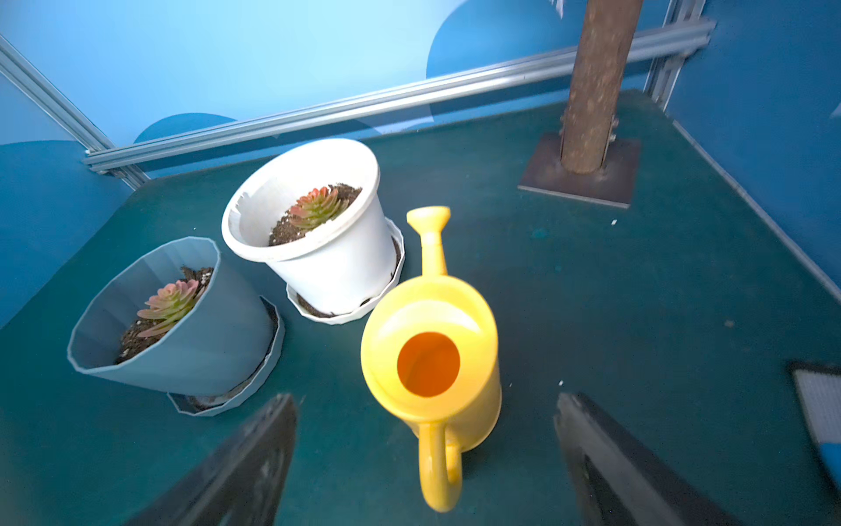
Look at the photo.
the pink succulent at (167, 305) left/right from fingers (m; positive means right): -0.264
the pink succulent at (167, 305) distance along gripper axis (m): 0.184
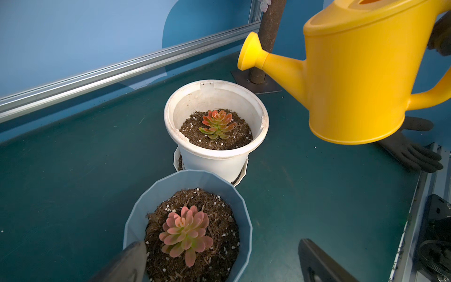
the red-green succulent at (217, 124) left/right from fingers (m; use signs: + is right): -0.009
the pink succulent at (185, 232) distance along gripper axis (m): 0.065
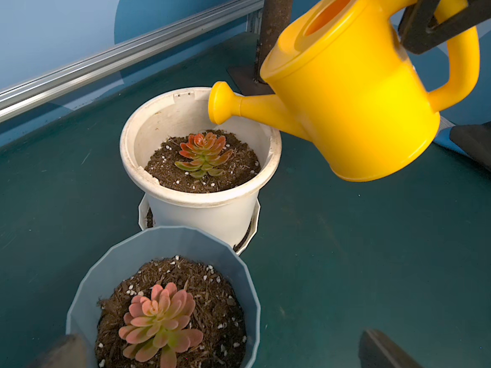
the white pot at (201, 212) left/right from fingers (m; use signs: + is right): -0.020
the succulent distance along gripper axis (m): 0.228
